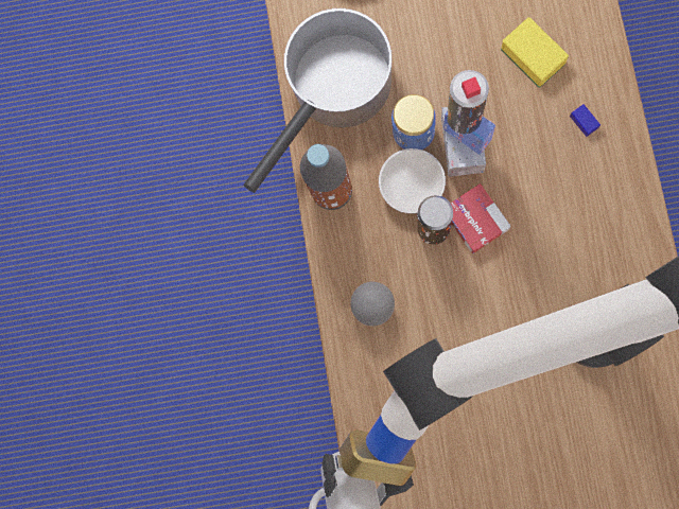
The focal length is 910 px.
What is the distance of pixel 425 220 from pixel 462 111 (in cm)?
17.5

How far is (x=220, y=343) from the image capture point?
7.137 ft

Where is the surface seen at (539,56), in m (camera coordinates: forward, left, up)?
(1.461, -0.325, 0.322)

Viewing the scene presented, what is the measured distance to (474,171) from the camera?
1463 mm

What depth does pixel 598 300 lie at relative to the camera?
3.241 feet

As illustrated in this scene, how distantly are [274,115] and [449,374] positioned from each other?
4.315 feet

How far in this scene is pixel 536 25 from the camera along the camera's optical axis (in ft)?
4.824

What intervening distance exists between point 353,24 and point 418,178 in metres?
0.274

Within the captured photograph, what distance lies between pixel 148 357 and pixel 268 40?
2.759 ft

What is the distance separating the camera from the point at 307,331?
7.094 feet

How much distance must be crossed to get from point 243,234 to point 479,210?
0.897 m

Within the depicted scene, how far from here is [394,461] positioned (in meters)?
1.157

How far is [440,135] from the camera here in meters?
1.495

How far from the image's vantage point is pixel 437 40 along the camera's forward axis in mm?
1522

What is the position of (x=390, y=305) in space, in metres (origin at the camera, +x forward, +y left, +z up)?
(1.403, -0.080, -0.080)

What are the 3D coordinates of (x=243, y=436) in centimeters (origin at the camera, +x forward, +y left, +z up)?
(213.5, 22.5, -42.7)

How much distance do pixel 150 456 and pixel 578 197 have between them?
1.220 meters

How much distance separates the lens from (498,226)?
1.434 metres
